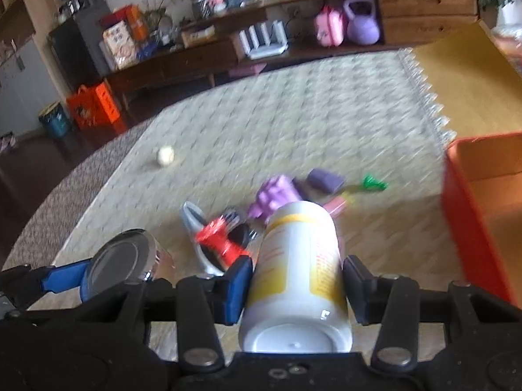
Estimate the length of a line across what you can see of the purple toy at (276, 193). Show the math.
Physical span ~ 5.0 cm
Endpoints: (248, 212), (292, 184)
Apparent span = sqrt((292 - 248)**2 + (212 - 184)**2) = 52 px
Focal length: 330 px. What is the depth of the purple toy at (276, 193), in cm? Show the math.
Distance = focal length * physical span / apparent span = 330 * 5.0 / 52 = 31.7 cm
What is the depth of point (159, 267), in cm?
19.6
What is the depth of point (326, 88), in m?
0.546
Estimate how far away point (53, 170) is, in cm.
187.7
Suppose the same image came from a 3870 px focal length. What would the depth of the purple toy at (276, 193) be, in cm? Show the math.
Distance = focal length * physical span / apparent span = 3870 * 5.0 / 52 = 372.1 cm
